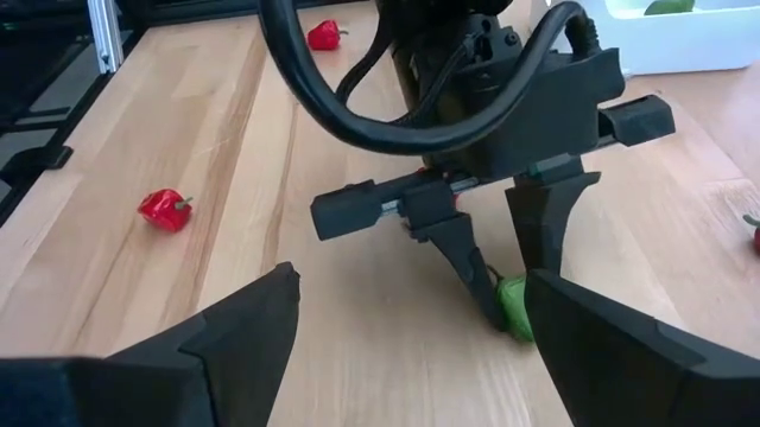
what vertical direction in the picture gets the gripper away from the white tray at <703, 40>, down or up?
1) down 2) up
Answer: 1) down
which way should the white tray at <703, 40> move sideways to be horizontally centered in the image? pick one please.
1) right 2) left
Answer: 2) left
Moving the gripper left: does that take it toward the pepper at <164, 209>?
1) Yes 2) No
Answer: 1) Yes
